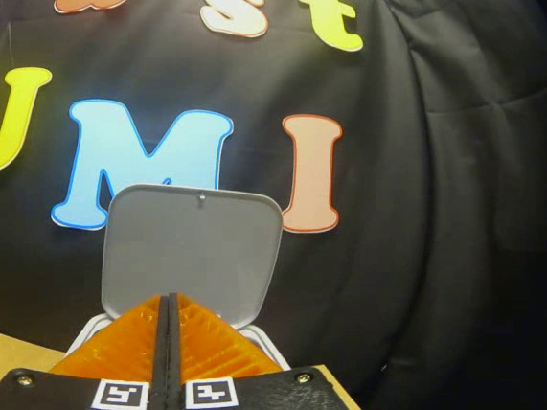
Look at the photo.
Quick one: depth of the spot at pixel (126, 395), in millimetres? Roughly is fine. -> 63 millimetres
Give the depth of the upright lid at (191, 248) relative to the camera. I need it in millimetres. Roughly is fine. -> 318 millimetres
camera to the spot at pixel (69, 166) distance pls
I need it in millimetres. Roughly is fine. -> 507 millimetres
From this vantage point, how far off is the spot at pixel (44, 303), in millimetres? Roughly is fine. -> 485 millimetres
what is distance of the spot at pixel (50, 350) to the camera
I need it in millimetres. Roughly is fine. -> 471 millimetres
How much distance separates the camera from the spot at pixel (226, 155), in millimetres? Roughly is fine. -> 626 millimetres
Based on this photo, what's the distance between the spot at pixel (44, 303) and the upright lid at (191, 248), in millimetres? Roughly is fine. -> 452 millimetres
